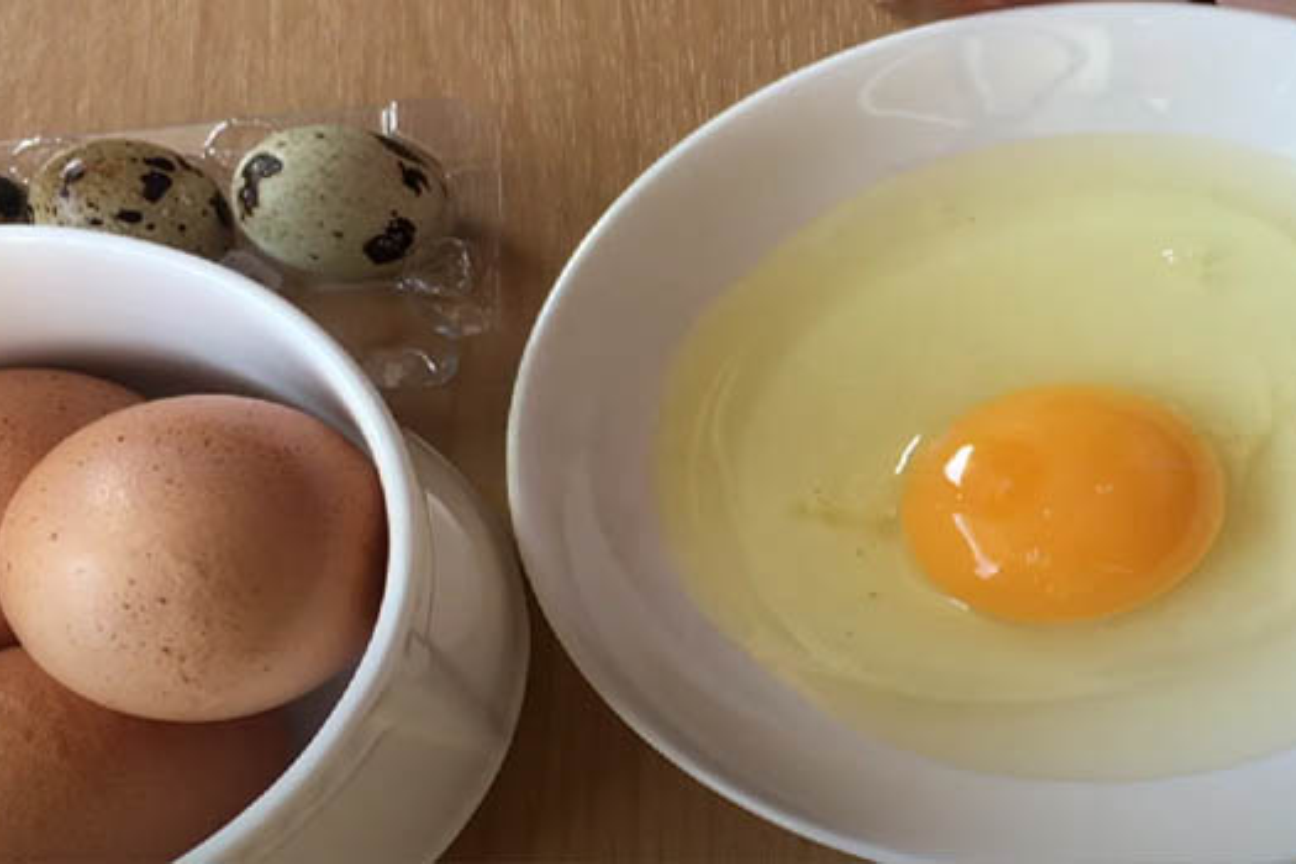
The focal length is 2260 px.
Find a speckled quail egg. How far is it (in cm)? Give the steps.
Position in the image: (339, 201)
Edge pixels: (235, 191), (448, 211)
Size in the image = √((448 − 235)² + (211 − 191)²) = 214 px
Real size ≈ 3.0 cm
Distance = focal length × real size / size in the image = 2260 × 3.0 / 214 = 31.7 cm
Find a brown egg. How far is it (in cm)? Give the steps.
Position in the image: (193, 559)
Edge pixels: (1, 583), (381, 534)
Size in the image = √((381 − 1)² + (583 − 534)²) = 383 px
Real size ≈ 4.5 cm
Distance = focal length × real size / size in the image = 2260 × 4.5 / 383 = 26.6 cm
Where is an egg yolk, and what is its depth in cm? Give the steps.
Position in the image: (1062, 504)
Edge pixels: (902, 519), (1223, 490)
Size in the image = √((1223 − 902)² + (519 − 490)²) = 322 px
Real size ≈ 4.5 cm
Distance = focal length × real size / size in the image = 2260 × 4.5 / 322 = 31.6 cm
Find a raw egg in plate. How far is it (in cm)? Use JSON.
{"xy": [1094, 455], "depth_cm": 31.8}
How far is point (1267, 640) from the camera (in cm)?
31.0
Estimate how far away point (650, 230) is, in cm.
32.5
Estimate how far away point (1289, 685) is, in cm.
30.4
